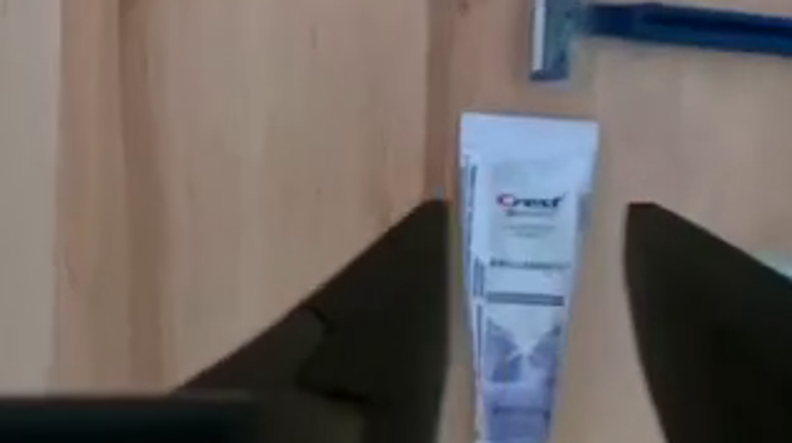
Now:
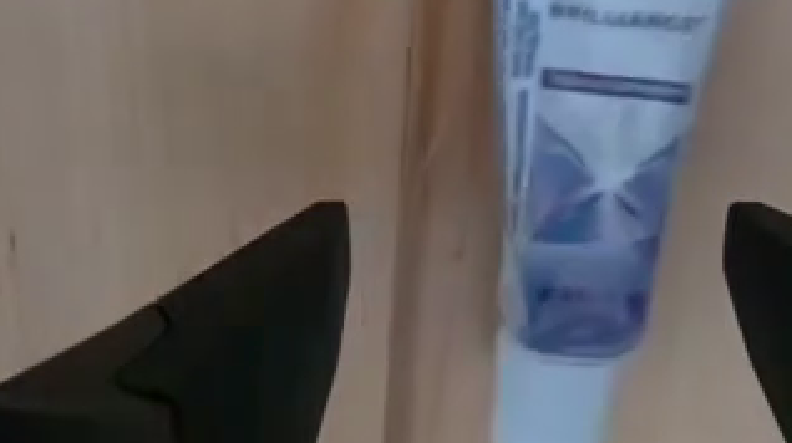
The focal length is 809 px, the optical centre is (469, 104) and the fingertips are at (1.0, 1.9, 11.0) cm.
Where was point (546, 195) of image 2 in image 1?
[493, 357]
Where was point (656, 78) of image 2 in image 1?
[546, 294]
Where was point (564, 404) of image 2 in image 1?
out of view
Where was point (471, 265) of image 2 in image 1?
[459, 403]
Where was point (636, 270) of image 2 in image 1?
[542, 395]
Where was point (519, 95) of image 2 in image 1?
[477, 307]
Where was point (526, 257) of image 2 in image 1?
[485, 390]
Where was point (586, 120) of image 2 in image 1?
[511, 317]
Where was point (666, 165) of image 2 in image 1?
[554, 338]
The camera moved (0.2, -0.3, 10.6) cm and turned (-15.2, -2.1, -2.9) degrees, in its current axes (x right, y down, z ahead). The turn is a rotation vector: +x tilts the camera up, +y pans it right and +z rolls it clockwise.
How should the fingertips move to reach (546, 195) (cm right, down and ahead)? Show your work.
In image 1: (493, 357)
Lens distortion: small
Without the rotation = (493, 357) rotated by (15.2, 2.1, 2.9) degrees = (514, 136)
Disparity in y = 136 - 195 = -59 px
Pixels from centre = 136 - 104 = 32 px
Depth = (focal length · move down - pixels from centre · move ahead) / disparity = (809 · (-0.3) - 32 · 10.6) / (-59) = (-242.7 - 339.2) / (-59) = -581.9 / (-59) = 9.9 cm
Right of the camera = (x - centre x) · depth / focal length = (546 - 469) · 9.9 / 809 = 0.9 cm
Down from the camera = (y - centre y) · depth / focal length = (195 - 104) · 9.9 / 809 = 1.1 cm
From the fingertips = (right, down, depth) - fingertips = (0.9, 1.1, 9.9) - (1.0, 1.9, 11.0) = (-0.1, -0.8, -1.1) cm
Would the fingertips close on that exact spot? maybe
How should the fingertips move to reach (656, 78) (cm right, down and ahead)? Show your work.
In image 1: (546, 294)
Lens distortion: small
Without the rotation = (546, 294) rotated by (15.2, 2.1, 2.9) degrees = (570, 81)
Disparity in x = 570 - 656 = -86 px
Pixels from centre = 570 - 469 = 101 px
Depth = (focal length · move right - pixels from centre · move ahead) / disparity = (809 · 0.2 - 101 · 10.6) / (-86) = (161.8 - 1070.6) / (-86) = -908.8 / (-86) = 10.6 cm
Right of the camera = (x - centre x) · depth / focal length = (656 - 469) · 10.6 / 809 = 2.5 cm
Down from the camera = (y - centre y) · depth / focal length = (78 - 104) · 10.6 / 809 = -0.3 cm
From the fingertips = (right, down, depth) - fingertips = (2.5, -0.3, 10.6) - (1.0, 1.9, 11.0) = (1.5, -2.2, -0.4) cm
Would the fingertips close on that exact spot? no
